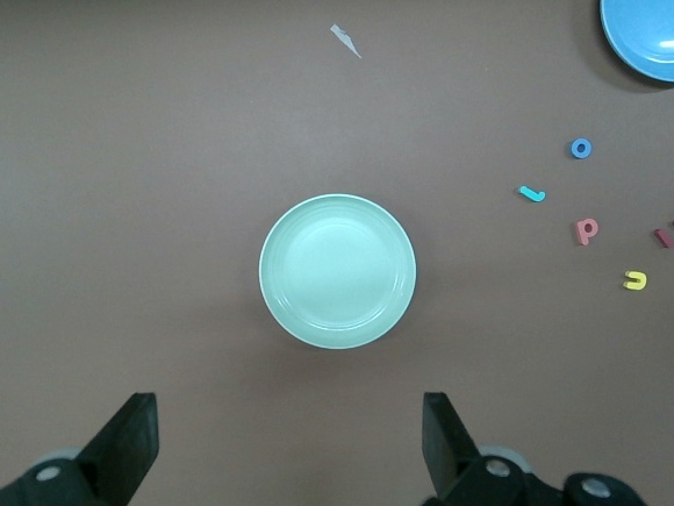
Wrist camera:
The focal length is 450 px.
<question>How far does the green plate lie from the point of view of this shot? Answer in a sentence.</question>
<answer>The green plate lies at roughly 0.589 metres from the camera.</answer>
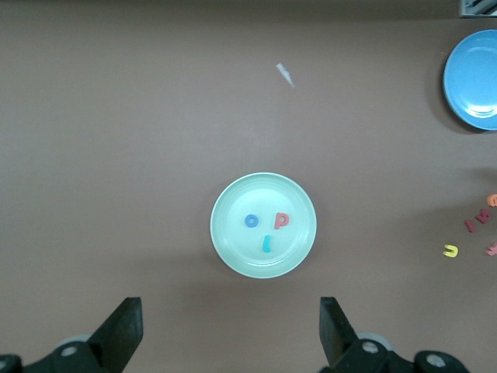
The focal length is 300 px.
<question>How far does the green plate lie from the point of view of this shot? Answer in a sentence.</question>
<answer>The green plate lies at roughly 0.581 metres from the camera.</answer>
